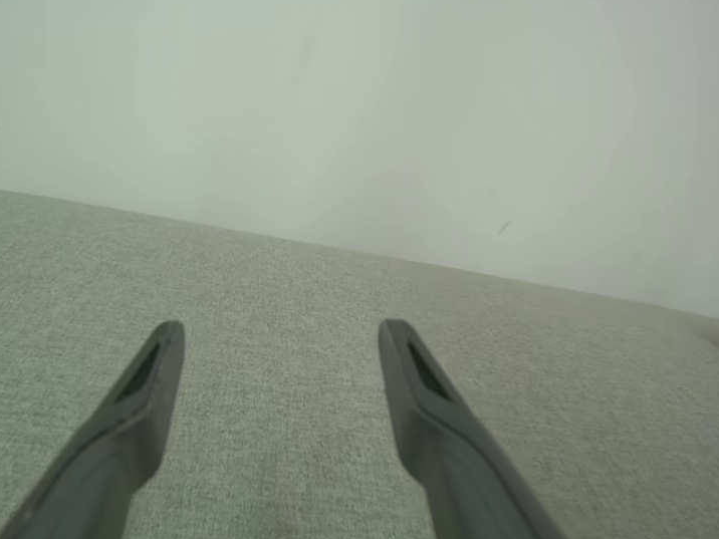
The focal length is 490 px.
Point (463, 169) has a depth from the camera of twenty-one inches.
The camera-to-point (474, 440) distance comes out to three inches.
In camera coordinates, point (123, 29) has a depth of sixteen inches.
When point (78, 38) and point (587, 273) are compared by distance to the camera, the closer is point (78, 38).
